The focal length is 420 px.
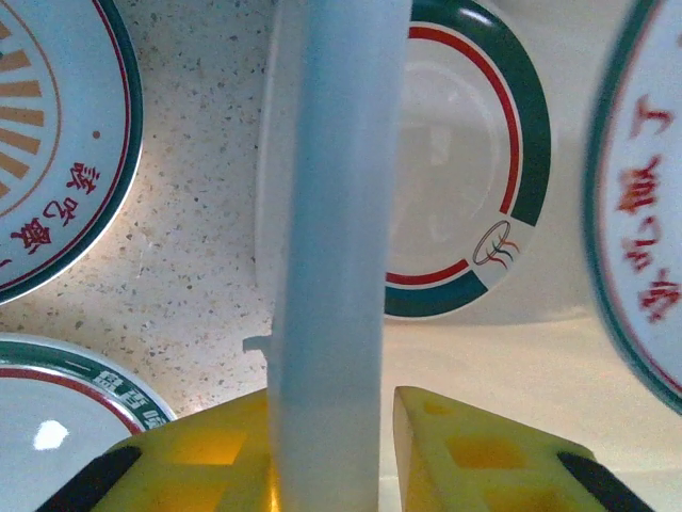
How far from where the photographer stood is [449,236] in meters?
0.259

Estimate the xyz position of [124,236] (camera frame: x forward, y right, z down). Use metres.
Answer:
(0.200, -0.105, -0.009)

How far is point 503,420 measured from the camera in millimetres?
72

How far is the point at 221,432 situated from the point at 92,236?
14.5 centimetres

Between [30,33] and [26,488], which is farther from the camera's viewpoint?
[26,488]

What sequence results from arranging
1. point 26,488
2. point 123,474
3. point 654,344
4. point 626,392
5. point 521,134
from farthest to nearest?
1. point 626,392
2. point 521,134
3. point 26,488
4. point 654,344
5. point 123,474

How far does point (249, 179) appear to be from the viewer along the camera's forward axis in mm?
217

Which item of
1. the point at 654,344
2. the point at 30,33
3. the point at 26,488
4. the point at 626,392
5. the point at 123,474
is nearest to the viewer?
the point at 123,474

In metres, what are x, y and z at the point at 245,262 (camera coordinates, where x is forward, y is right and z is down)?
(0.223, -0.051, 0.004)

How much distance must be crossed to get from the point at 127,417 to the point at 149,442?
16.9 cm

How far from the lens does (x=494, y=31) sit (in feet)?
0.768

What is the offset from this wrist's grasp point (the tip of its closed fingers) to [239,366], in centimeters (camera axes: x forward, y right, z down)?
(13.9, -5.8, 2.8)

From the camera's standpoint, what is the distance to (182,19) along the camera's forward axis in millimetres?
193

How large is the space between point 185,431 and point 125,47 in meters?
0.168

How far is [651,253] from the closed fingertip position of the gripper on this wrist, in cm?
8.9

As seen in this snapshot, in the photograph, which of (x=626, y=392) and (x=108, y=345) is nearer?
(x=108, y=345)

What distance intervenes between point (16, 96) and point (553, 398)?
1.251 ft

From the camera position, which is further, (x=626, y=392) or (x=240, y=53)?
(x=626, y=392)

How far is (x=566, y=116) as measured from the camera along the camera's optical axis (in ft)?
0.923

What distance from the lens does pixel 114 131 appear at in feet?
0.590

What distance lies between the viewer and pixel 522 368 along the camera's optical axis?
12.09 inches

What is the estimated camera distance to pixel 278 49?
208mm

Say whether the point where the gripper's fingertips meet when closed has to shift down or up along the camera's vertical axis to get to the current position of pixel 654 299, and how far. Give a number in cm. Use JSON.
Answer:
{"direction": "up", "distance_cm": 2.2}

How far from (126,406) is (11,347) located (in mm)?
57

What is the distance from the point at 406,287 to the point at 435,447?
0.630ft

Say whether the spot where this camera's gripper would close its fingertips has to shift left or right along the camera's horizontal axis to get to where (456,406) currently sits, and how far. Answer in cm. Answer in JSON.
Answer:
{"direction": "right", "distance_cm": 2.1}

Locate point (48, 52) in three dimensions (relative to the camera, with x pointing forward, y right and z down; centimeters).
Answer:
(17.4, -12.4, -8.6)
